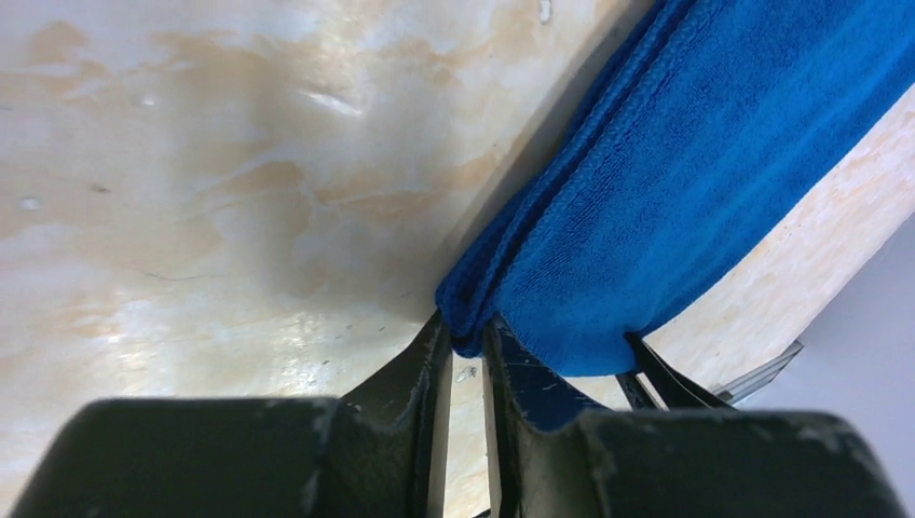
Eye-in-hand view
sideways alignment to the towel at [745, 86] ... 89 mm right
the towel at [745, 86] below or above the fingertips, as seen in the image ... above
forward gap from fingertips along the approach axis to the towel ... 55 mm
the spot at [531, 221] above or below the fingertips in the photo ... above
